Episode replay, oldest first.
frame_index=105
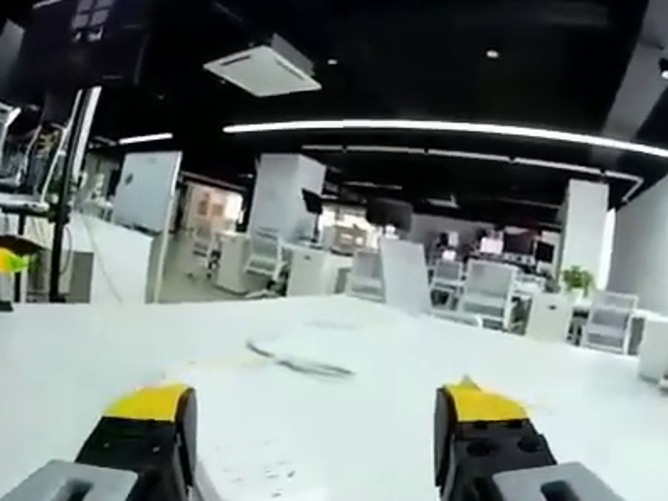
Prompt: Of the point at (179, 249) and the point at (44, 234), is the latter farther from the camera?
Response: No.

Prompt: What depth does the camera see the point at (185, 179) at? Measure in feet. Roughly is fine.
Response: Approximately 17 feet.

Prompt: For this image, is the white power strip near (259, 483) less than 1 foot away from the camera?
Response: Yes.

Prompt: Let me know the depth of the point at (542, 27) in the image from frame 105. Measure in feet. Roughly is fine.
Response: Approximately 7 feet.

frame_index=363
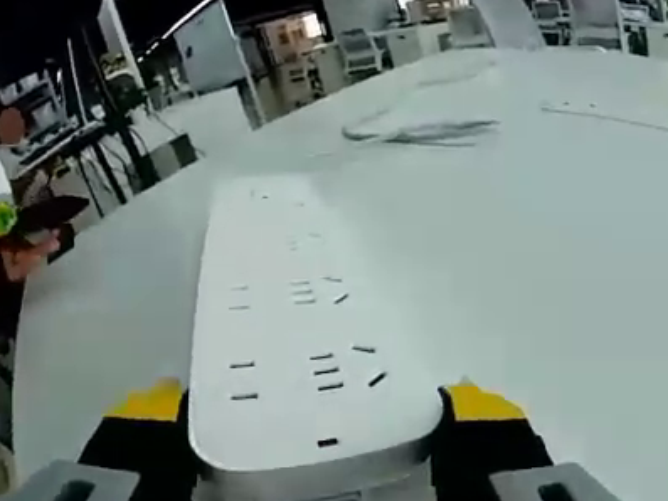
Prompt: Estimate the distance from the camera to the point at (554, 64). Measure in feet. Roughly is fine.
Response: Approximately 2 feet.

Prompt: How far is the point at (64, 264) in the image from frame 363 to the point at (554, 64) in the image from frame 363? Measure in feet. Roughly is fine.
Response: Approximately 3 feet.

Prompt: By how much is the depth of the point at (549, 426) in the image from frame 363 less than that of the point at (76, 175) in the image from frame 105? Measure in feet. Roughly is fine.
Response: 8 feet.

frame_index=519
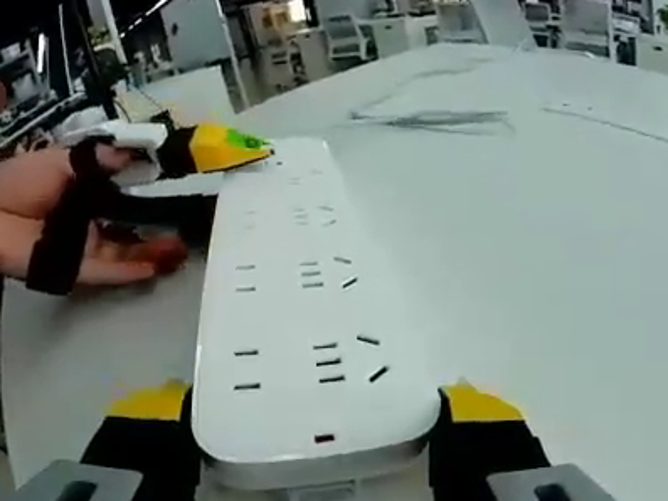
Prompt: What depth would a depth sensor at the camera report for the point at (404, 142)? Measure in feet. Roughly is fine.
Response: Approximately 1 foot.

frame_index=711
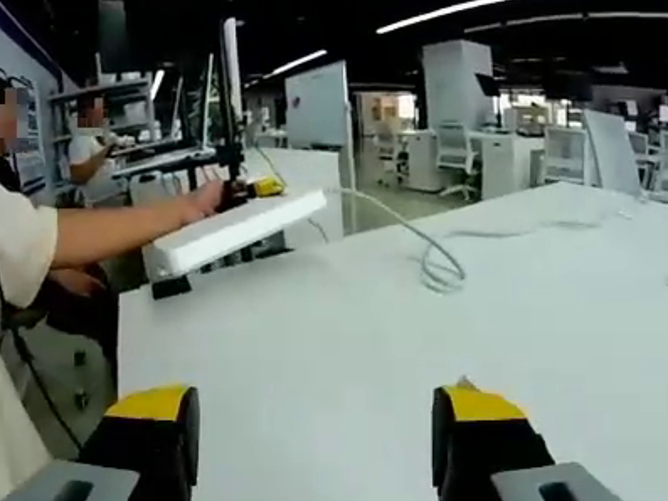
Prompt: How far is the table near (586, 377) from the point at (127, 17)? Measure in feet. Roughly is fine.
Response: Approximately 5 feet.

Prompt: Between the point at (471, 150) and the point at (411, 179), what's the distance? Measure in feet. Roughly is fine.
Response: Approximately 3 feet.

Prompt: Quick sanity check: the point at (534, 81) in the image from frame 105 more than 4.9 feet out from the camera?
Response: Yes.

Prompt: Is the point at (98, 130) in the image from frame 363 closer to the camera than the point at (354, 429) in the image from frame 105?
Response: No.

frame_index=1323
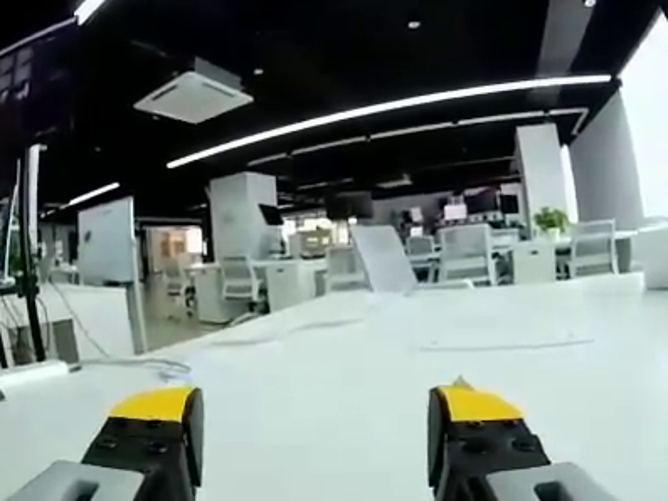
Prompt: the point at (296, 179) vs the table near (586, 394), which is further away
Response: The point at (296, 179).

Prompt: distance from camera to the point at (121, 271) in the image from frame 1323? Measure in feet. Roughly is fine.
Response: Approximately 7 feet.

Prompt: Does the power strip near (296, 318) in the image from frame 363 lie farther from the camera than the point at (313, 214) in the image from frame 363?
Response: No.

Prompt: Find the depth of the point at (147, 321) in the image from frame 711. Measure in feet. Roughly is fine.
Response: Approximately 1 foot.

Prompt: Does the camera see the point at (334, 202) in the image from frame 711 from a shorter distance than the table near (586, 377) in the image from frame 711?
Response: No.

